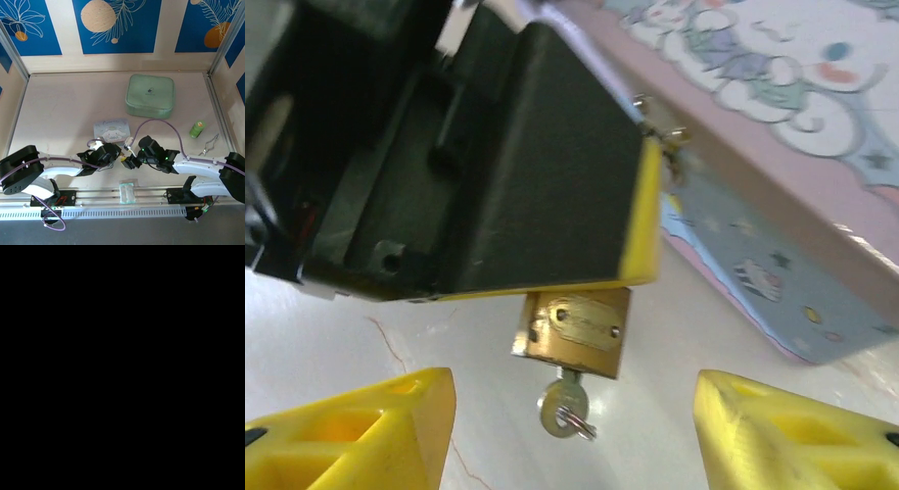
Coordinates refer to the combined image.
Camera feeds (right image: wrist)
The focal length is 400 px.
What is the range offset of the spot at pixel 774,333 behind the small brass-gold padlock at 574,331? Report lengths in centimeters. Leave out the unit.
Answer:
5.0
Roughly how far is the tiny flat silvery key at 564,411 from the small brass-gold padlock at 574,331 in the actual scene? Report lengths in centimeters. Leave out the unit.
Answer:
2.2
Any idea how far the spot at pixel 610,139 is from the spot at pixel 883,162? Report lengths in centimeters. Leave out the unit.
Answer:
6.8
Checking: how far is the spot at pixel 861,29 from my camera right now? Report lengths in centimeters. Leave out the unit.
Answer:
11.5
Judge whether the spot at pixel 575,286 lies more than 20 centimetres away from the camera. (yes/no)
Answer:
no
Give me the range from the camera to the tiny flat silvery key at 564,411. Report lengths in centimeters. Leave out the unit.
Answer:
10.2
